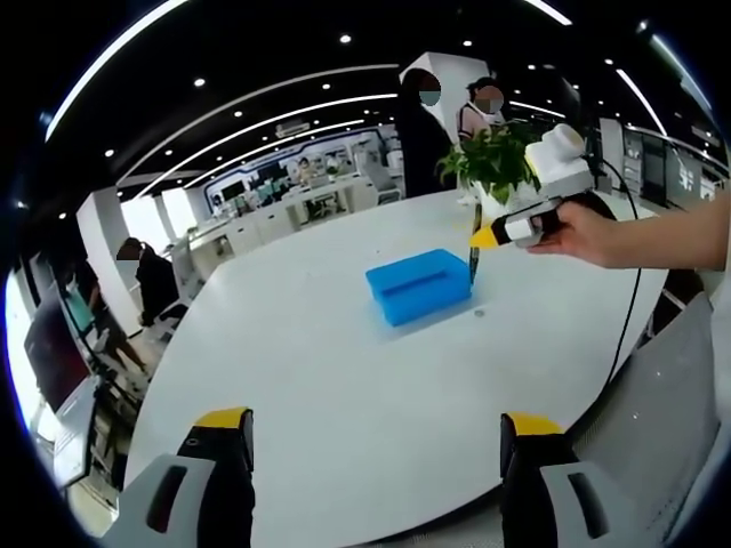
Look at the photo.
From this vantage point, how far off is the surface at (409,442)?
Depth: 226 millimetres.
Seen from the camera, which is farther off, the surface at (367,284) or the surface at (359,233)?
It would be the surface at (359,233).
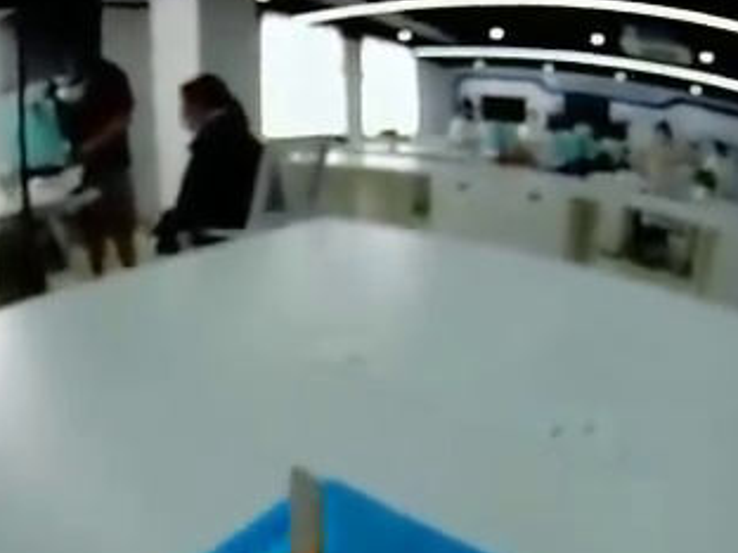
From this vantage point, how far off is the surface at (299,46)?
Depth: 4641 millimetres.
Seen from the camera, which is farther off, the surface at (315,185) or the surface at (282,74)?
It would be the surface at (282,74).
